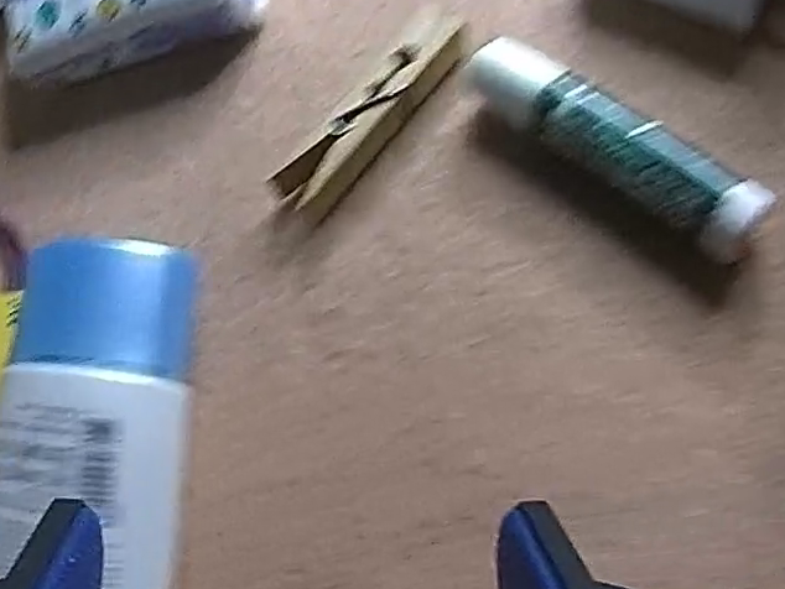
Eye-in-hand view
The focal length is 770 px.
Input: Which side should I shove the blue cap at [103, 302] from, left or right, so it slides out of the frame across the more distant side edge?
Output: left
Input: If every pixel's y were replaced by height minus y, which side would the blue cap at [103, 302] land on, right or left?
Output: left
